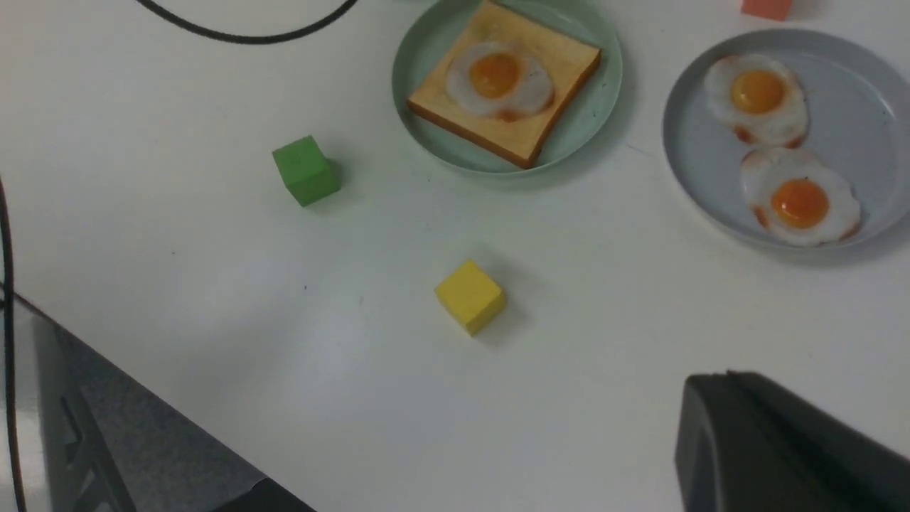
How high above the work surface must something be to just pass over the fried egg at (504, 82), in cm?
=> 2.4 cm
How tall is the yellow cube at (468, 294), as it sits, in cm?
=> 3.3 cm
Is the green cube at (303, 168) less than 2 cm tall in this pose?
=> no
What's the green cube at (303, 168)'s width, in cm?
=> 3.6 cm
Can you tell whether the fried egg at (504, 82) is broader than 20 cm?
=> no
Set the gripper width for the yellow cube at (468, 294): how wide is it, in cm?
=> 4.3 cm
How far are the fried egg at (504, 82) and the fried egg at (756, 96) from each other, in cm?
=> 19.3 cm
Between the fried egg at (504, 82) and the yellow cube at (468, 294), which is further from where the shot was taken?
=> the fried egg
